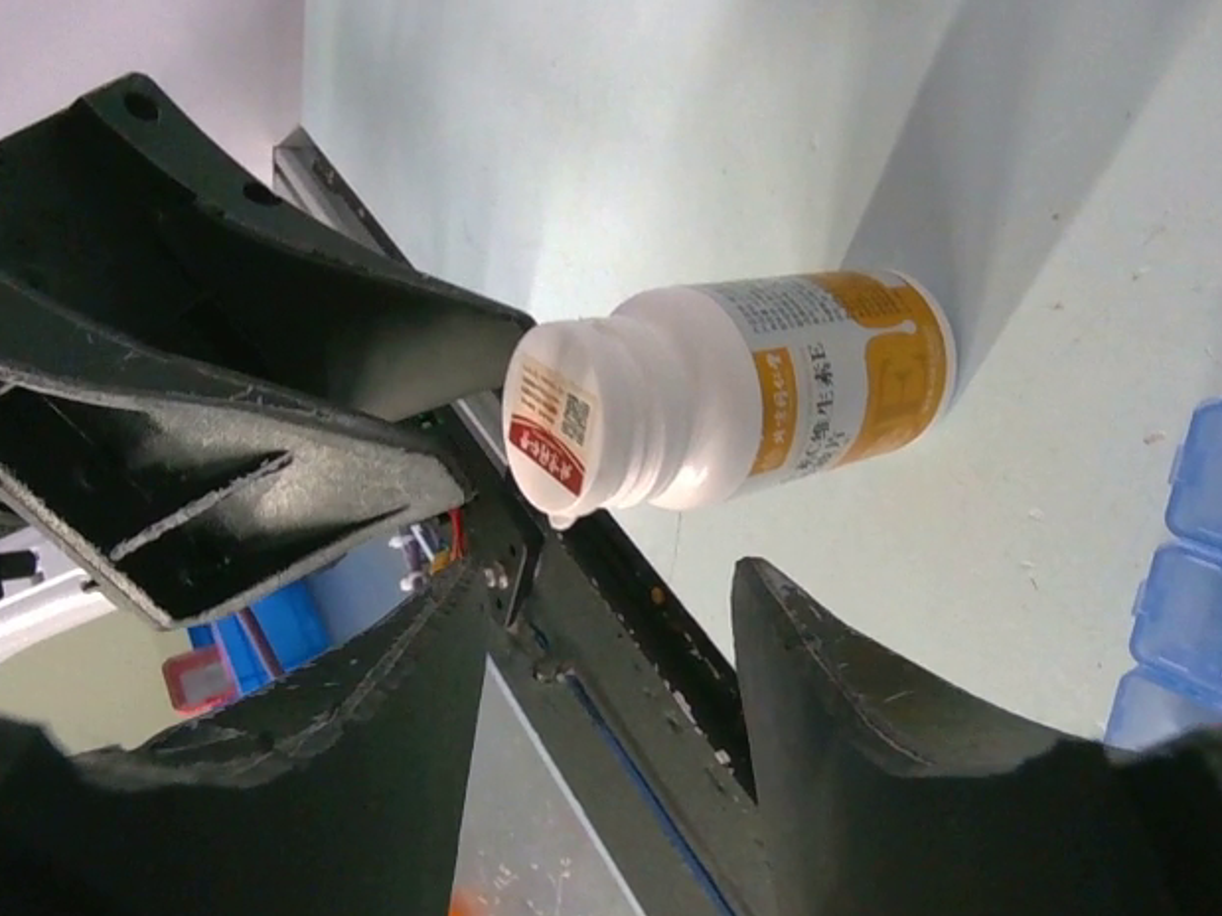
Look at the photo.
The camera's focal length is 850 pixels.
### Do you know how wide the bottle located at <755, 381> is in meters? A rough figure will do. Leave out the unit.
0.05

